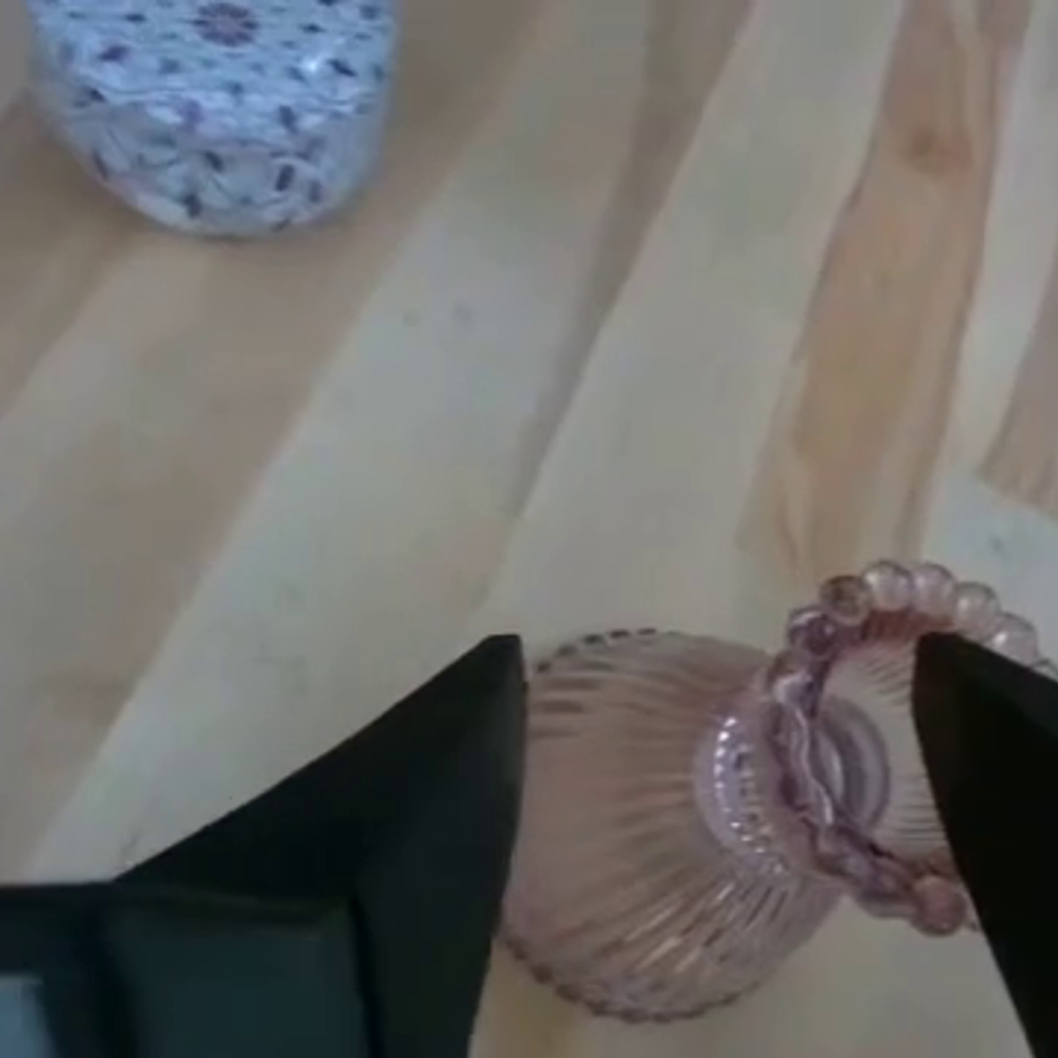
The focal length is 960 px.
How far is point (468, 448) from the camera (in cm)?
19.3
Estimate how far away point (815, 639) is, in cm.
11.3
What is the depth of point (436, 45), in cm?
22.7
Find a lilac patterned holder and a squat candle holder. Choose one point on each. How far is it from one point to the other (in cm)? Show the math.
Lilac patterned holder: at (216, 101), depth ≈ 15.8 cm
Squat candle holder: at (659, 856), depth ≈ 14.1 cm
Difference in the image plane ≈ 14.0 cm
Depth difference = 15.8 − 14.1 = 1.7 cm
Distance = √(difference in the image plane² + depth difference²) = √(14.0² + 1.7²) = 14.1 cm
